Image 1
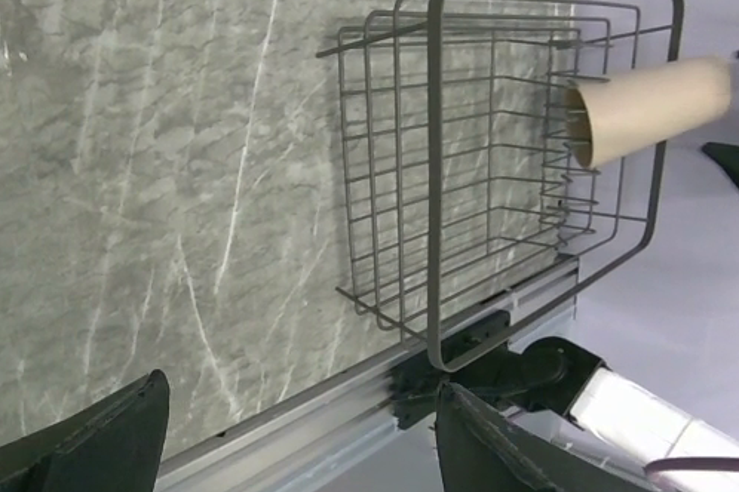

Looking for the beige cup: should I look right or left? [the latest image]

right

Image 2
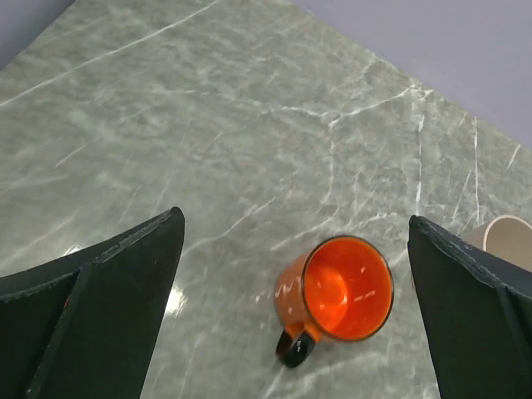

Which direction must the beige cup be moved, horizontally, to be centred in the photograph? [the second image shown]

left

